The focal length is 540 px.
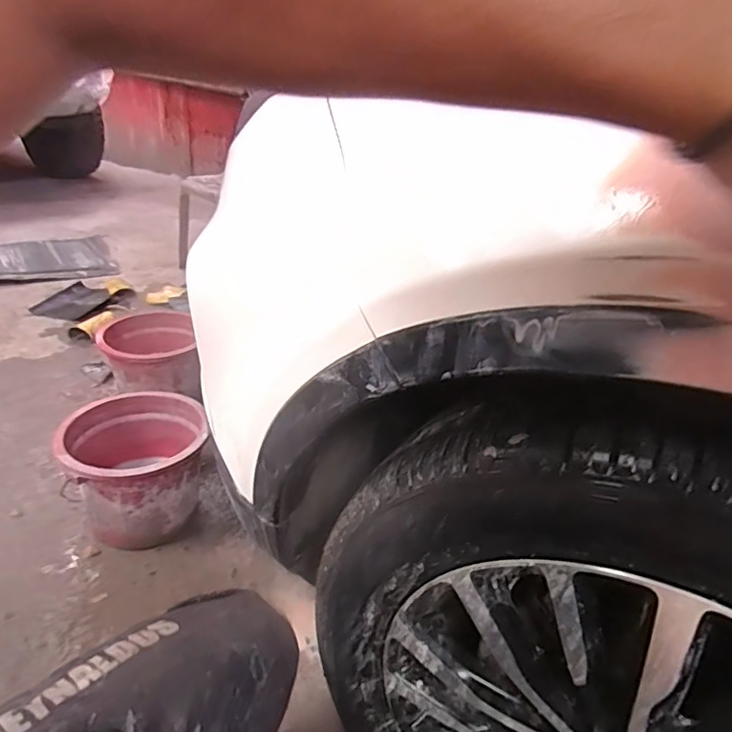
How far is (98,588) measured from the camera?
953mm

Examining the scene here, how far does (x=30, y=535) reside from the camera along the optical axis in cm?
101.7

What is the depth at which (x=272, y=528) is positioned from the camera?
2.182 feet

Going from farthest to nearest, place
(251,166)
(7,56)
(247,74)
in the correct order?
(251,166), (247,74), (7,56)

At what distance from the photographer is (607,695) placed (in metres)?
0.46

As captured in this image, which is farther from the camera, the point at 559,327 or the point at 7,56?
the point at 559,327

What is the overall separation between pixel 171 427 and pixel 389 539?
774 millimetres

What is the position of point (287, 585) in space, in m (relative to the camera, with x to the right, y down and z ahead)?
(-0.151, 0.419, 1.023)

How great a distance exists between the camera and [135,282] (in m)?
2.29

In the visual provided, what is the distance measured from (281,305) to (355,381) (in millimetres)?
397

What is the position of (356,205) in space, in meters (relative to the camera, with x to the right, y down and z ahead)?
(-0.012, -0.216, 0.722)

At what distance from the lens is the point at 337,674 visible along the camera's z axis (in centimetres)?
61.1

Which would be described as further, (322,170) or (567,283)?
(322,170)

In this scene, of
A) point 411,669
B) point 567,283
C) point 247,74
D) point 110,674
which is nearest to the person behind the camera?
point 247,74

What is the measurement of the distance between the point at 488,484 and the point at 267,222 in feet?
1.63

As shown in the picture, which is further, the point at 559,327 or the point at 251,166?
the point at 251,166

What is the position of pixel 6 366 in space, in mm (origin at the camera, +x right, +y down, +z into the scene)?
(-1033, 1, 1538)

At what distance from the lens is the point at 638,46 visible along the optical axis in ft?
0.53

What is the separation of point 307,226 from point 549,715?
62.4 centimetres

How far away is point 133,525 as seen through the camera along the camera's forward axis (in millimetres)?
1001

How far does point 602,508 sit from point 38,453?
126.8 cm

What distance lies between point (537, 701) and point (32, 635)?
0.80 metres

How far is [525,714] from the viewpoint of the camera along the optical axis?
1.649ft
